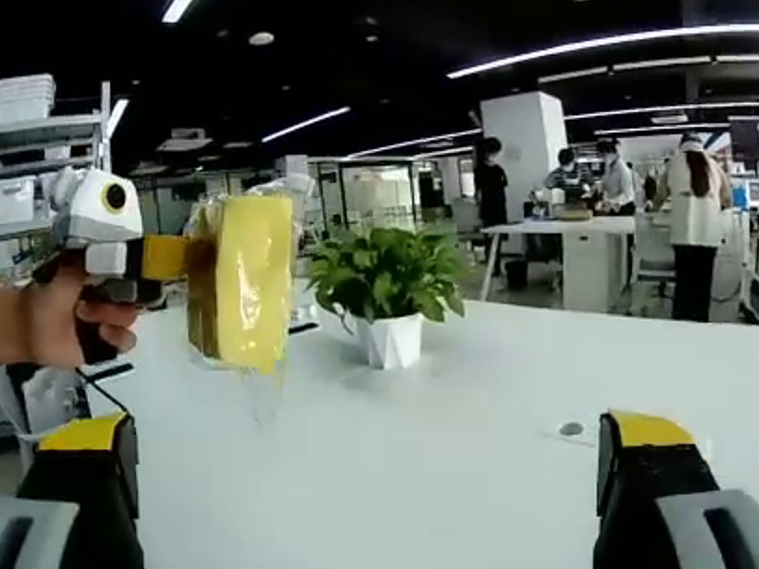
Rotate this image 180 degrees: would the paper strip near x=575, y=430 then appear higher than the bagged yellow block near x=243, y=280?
yes
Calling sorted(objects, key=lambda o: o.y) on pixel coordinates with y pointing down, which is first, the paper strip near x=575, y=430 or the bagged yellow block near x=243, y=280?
the bagged yellow block
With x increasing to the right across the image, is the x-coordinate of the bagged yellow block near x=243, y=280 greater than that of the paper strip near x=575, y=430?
no
